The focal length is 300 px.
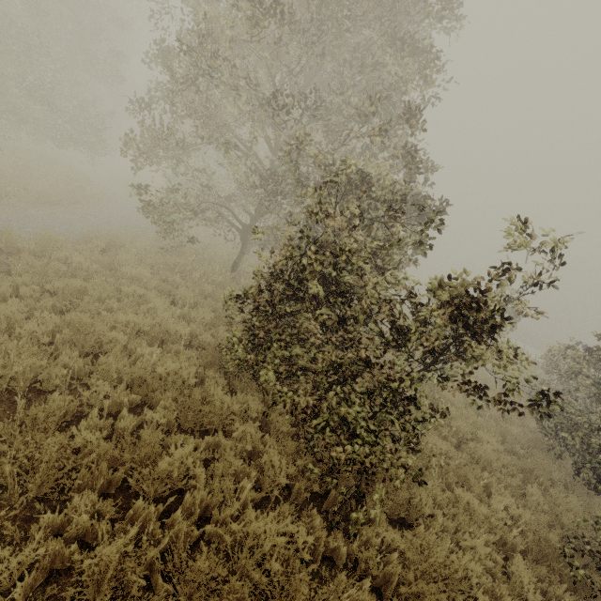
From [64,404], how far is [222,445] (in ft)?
7.51

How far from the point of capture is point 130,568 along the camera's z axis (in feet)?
8.97

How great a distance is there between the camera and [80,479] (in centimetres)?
329

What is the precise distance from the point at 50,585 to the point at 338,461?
2.95 m

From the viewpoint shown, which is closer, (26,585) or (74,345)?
(26,585)

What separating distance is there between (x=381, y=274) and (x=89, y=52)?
23905mm

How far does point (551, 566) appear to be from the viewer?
470 centimetres

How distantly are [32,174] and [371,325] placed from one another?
719 inches

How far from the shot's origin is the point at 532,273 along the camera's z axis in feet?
11.4

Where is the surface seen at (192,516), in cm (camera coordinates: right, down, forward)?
(-130, 259, 361)

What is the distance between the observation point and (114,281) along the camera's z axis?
26.4 feet

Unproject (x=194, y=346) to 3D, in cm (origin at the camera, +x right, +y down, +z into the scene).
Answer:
(-246, 108, 699)

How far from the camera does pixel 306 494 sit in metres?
4.61

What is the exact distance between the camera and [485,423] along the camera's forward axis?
8.98 metres

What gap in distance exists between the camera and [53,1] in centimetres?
1697

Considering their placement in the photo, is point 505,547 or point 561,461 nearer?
point 505,547

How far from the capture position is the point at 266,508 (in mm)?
4133

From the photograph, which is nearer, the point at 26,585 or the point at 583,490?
the point at 26,585

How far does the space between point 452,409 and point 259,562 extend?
271 inches

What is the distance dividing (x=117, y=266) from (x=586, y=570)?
37.9ft

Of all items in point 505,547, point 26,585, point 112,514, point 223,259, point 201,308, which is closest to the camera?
point 26,585

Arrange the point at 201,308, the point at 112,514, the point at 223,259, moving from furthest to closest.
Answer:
the point at 223,259
the point at 201,308
the point at 112,514

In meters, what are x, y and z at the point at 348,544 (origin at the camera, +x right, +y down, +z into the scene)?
(0.65, 3.28, 4.05)
